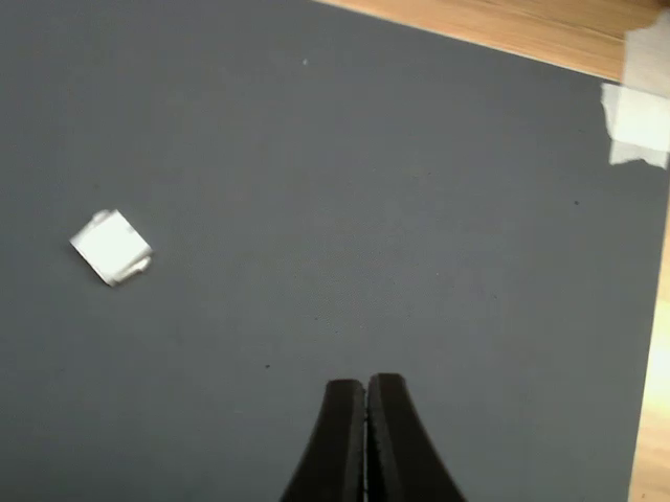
Input: At what distance from the camera does pixel (146, 247) appear? Tell me briefly.
Output: Depth: 11.2 in.
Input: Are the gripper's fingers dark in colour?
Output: Yes, both of the gripper's fingers are dark.
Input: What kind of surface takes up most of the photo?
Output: It is a flat, dark grey surface with a few small specks on it.
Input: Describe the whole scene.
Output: A small white, squarish object lies on the left side of a dark grey surface. Pale wood shows along the top right and right edges, with whitish tape at the upper right corner. Two dark gripper fingers reach in from the bottom, close together.
